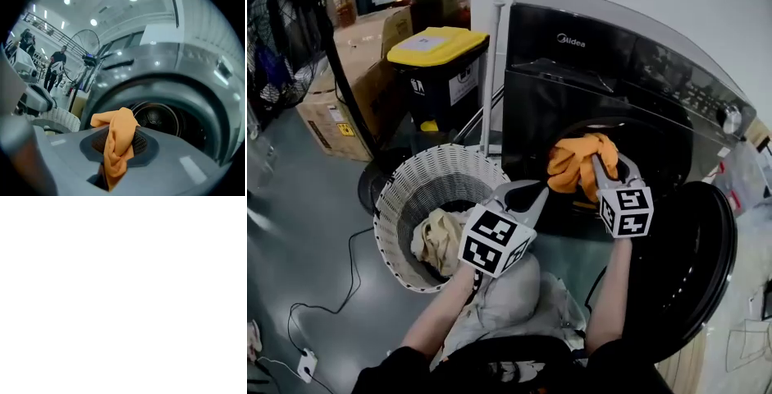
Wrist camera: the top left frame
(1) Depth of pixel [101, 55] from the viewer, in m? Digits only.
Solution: 2.864
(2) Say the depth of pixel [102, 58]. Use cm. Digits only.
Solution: 269.2
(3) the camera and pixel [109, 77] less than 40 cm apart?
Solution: yep
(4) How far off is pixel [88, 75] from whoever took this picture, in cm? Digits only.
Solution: 277.1
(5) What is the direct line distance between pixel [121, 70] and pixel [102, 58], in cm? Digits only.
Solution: 333.6
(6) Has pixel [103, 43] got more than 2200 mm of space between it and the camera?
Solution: yep
